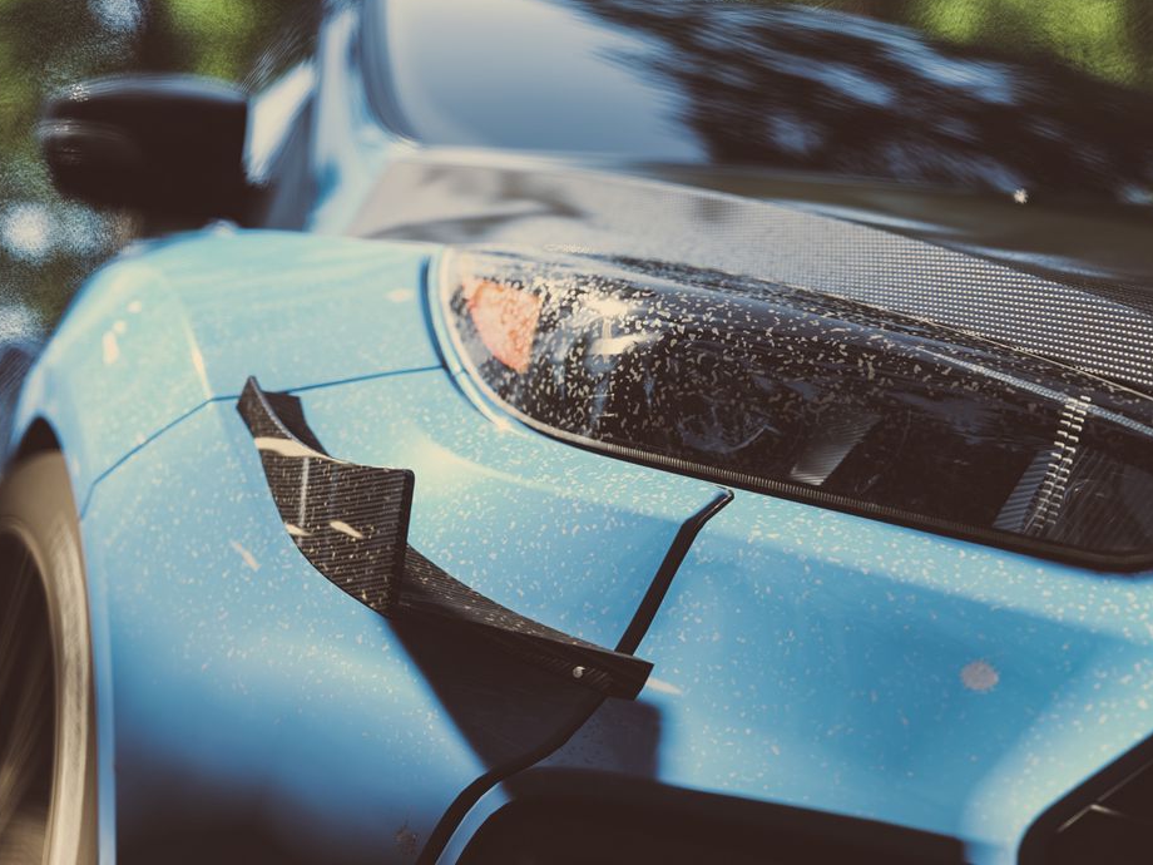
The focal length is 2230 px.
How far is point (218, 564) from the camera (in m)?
1.557
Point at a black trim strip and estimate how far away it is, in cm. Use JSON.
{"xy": [668, 573], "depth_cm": 137.0}
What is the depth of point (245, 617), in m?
1.512
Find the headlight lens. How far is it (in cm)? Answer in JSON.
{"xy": [844, 404], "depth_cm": 140.6}
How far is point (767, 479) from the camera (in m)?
1.399
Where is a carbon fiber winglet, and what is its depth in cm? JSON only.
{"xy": [386, 560], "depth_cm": 142.2}
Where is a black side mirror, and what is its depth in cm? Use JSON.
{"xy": [151, 146], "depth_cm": 234.5}
